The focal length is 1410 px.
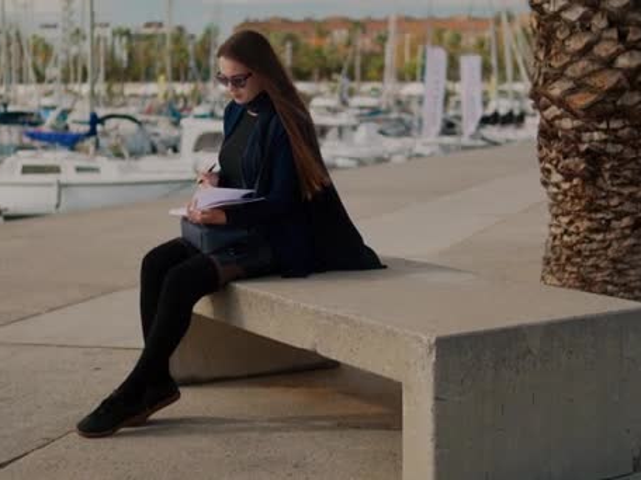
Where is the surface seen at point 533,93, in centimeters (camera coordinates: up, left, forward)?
(74, -107, 711)

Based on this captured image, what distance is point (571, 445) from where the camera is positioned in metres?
4.96

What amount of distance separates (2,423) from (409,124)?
179 ft

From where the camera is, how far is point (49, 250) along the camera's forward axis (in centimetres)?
1250

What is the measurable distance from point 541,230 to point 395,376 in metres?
9.49

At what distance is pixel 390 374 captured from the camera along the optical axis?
4.79 m

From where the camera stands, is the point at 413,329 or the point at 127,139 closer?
the point at 413,329

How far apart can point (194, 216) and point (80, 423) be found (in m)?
0.96

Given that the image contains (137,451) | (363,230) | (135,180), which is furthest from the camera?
(135,180)

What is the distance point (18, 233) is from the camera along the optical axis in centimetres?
1384

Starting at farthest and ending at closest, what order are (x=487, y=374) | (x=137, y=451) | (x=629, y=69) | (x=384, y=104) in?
(x=384, y=104), (x=629, y=69), (x=137, y=451), (x=487, y=374)

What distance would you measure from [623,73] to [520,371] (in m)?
2.39

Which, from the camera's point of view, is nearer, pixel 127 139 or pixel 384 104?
pixel 127 139

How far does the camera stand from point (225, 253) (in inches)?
230

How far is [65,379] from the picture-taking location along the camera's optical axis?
22.7 ft

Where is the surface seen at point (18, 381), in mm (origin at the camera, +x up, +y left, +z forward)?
(-690, 1474, 6893)

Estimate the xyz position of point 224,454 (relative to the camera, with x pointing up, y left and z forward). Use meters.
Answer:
(-0.83, 0.37, 5.47)

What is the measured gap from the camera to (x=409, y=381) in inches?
184

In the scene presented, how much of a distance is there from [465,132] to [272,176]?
112ft

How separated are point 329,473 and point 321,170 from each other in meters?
1.35

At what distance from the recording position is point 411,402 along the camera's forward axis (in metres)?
4.67

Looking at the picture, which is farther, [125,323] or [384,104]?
[384,104]

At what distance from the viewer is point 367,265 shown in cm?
610
